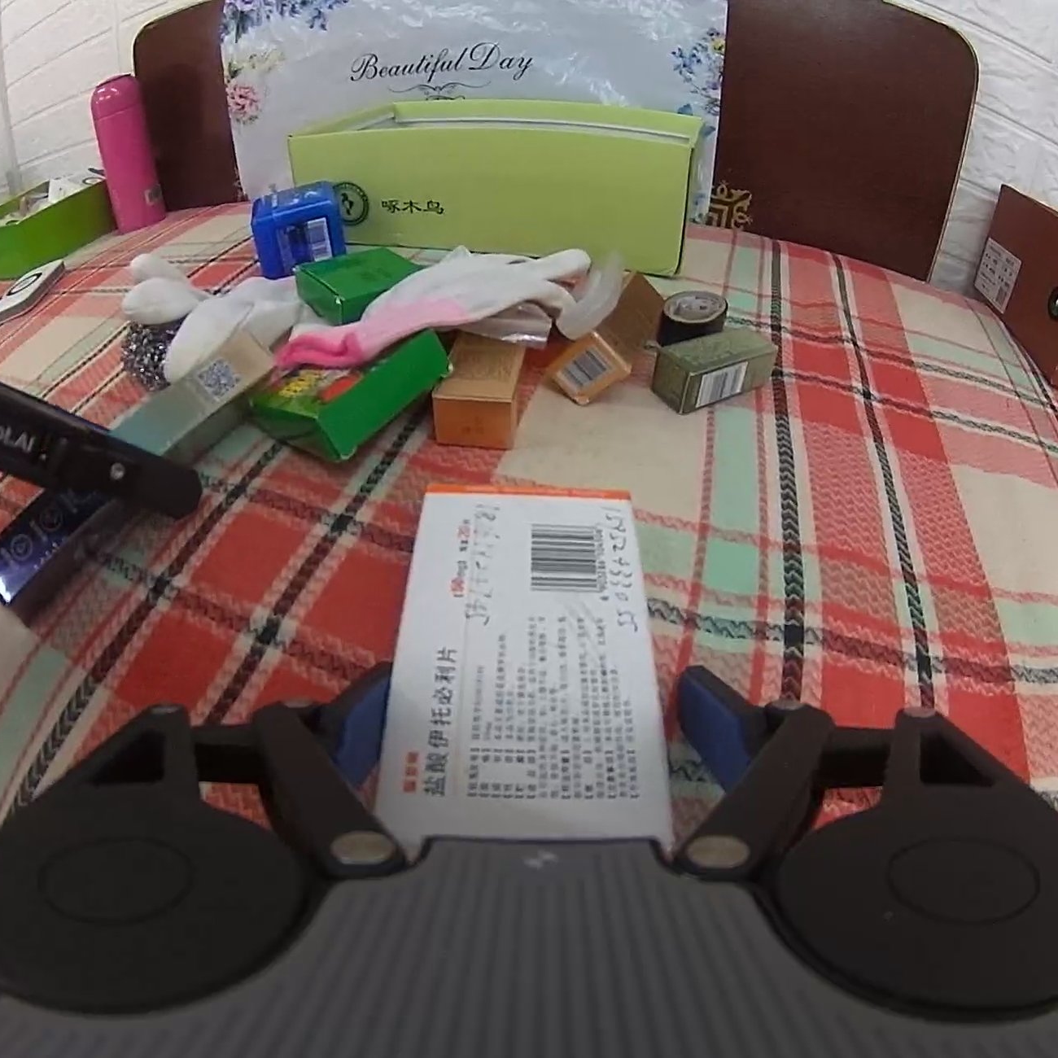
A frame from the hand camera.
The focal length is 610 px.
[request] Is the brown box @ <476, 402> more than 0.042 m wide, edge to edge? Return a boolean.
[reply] false
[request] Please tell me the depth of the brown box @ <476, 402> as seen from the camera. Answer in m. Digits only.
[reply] 0.223
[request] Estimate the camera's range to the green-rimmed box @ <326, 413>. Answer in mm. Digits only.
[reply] 199
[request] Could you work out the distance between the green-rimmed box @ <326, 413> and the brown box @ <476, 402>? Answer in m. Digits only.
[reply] 0.056
